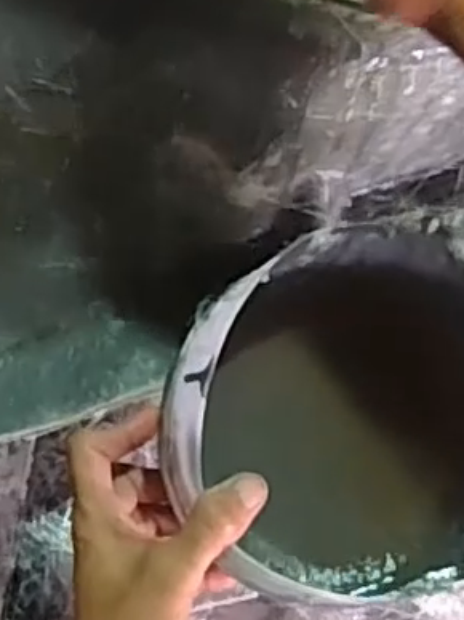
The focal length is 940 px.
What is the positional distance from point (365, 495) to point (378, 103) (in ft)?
0.67

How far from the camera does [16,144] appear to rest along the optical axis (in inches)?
19.33

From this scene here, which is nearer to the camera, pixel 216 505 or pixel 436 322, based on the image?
pixel 216 505

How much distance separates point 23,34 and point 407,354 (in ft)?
0.82

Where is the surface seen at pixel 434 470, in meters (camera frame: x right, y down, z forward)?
(0.106, 0.084, 0.493)

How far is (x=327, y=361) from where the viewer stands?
50.8 centimetres

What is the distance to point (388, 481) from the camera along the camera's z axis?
0.50 metres

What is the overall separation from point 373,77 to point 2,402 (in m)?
0.27

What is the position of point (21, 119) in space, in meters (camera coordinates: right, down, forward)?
(-0.106, -0.095, 0.480)

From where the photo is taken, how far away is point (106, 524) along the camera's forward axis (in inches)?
16.03

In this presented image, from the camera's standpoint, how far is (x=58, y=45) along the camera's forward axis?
18.24 inches

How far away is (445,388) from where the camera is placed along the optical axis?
49.2 centimetres

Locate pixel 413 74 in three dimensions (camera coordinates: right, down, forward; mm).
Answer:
(92, -118, 489)

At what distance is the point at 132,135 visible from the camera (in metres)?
0.50

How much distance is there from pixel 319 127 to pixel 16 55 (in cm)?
15.5

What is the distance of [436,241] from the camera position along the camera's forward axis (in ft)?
1.50

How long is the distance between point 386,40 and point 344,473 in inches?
8.72

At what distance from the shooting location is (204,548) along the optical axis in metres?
0.37

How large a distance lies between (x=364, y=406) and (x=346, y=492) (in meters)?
0.05
